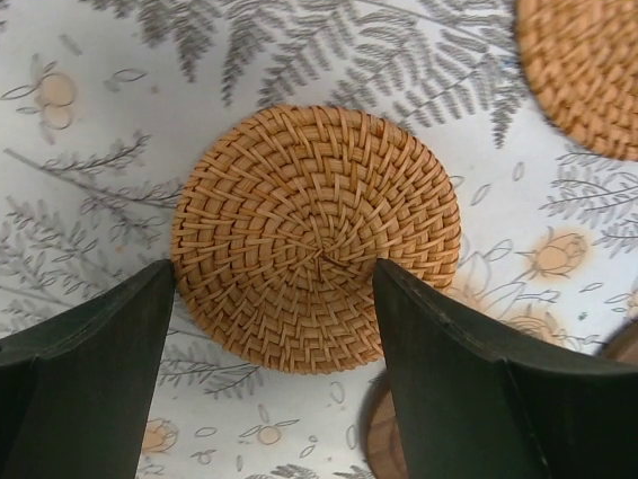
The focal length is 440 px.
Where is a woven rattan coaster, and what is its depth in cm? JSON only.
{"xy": [308, 194], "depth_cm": 14.2}
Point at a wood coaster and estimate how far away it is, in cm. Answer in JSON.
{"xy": [383, 445], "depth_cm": 18.0}
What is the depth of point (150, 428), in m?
0.173
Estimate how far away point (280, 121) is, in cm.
13.7
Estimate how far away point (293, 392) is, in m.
0.174
